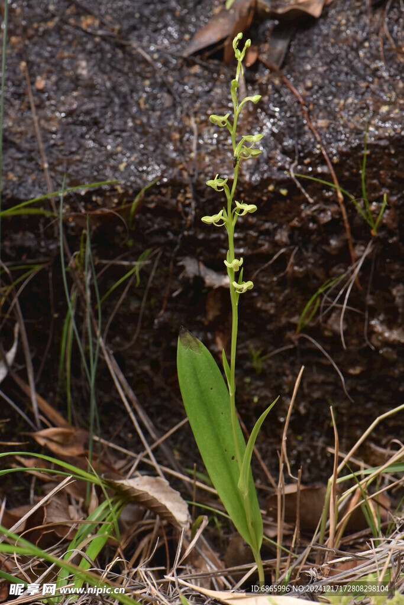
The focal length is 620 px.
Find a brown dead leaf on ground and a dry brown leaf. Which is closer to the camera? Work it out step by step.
Brown dead leaf on ground: pixel (74, 449), depth: about 31.6 cm
Dry brown leaf: pixel (156, 498), depth: about 27.3 cm
Compare the depths: 27.3 < 31.6
Closer: dry brown leaf
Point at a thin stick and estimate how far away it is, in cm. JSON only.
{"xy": [324, 155], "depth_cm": 30.8}
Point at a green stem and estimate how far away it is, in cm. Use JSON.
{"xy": [233, 336], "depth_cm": 22.7}
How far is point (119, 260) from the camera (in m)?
0.326
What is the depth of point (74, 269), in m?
0.320
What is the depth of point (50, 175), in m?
0.327
